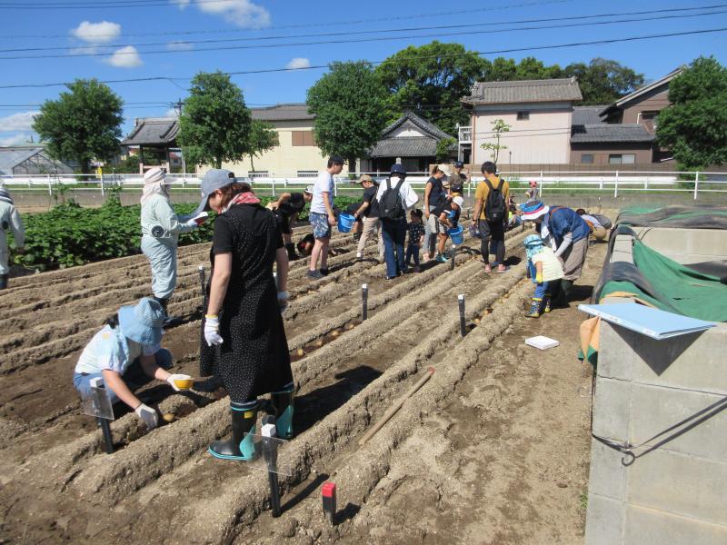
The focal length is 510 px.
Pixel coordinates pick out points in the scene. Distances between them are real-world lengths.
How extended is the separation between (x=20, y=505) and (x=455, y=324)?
161 inches

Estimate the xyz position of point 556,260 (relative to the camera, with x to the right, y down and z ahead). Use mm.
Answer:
(2203, -140, 5863)

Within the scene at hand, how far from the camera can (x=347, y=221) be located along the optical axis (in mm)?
9484

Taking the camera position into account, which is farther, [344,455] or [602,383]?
[344,455]

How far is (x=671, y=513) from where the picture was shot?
7.33 ft

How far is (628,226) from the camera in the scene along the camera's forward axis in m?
5.25

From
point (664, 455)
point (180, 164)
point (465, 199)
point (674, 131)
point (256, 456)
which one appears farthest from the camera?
point (180, 164)

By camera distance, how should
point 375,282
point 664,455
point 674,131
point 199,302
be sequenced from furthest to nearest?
point 674,131, point 375,282, point 199,302, point 664,455

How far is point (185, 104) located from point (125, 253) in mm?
18495

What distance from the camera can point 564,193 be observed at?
19.0 metres

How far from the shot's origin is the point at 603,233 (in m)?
11.0

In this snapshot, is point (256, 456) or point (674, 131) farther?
point (674, 131)

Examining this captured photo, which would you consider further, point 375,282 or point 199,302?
point 375,282

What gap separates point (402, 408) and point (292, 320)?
98.4 inches

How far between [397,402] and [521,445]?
944 mm

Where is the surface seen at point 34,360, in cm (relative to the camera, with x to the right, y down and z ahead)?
(-296, 79, 462)

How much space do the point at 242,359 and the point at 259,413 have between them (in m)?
0.95

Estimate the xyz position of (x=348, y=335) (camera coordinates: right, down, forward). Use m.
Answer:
(-0.15, 0.64, 5.20)

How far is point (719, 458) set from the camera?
2125 mm

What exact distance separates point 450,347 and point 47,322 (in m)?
4.32

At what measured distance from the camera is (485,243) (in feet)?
26.4

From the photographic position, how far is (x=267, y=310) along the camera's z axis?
2943 mm

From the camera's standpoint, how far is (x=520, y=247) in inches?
425
